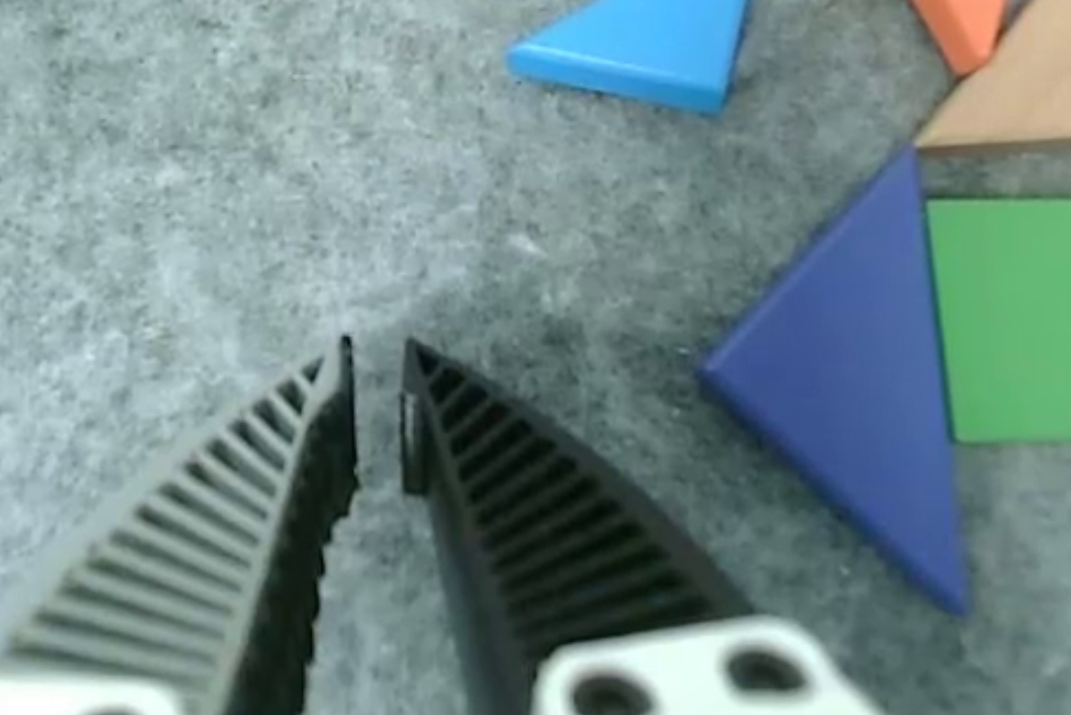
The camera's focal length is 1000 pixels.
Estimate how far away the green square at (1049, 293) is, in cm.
14.9
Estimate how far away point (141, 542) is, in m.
0.091
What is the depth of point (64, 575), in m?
0.086
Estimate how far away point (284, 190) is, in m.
0.161
